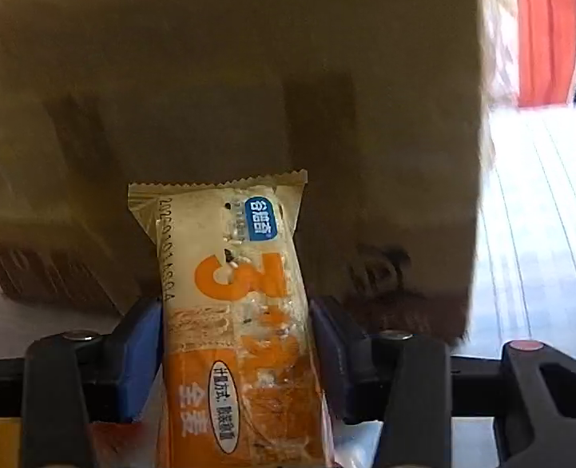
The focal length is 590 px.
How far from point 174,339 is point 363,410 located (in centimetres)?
4.9

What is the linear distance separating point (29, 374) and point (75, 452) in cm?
2.1

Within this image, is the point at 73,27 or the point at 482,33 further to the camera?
the point at 73,27

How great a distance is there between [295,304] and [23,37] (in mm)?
179

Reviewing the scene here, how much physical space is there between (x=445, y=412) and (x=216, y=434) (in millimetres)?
55

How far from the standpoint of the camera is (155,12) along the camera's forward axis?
0.692ft

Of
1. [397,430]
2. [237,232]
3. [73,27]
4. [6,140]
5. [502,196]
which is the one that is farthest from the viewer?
[502,196]

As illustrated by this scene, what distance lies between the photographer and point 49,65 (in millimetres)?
236

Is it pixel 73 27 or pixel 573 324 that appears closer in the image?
pixel 73 27

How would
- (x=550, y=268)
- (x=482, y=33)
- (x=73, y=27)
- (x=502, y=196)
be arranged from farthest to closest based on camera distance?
(x=502, y=196) → (x=550, y=268) → (x=73, y=27) → (x=482, y=33)

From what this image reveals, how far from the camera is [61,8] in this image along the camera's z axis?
0.708ft

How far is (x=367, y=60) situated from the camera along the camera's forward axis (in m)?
0.209

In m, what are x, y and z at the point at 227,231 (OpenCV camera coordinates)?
(-0.015, -0.001, 0.149)

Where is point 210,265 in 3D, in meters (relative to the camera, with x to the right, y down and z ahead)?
(-0.018, 0.008, 0.142)

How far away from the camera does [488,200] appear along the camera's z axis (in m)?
0.387

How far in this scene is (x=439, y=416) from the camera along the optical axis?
7.3 centimetres

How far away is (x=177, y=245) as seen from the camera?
0.147 metres

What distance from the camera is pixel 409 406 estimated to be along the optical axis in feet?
0.251

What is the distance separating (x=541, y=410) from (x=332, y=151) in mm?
173

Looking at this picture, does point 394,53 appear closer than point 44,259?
Yes

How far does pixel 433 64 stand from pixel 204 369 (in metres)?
0.140

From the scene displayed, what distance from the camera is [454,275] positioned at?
0.869 feet

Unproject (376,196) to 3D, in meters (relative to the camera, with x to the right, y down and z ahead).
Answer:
(0.036, -0.015, 0.243)
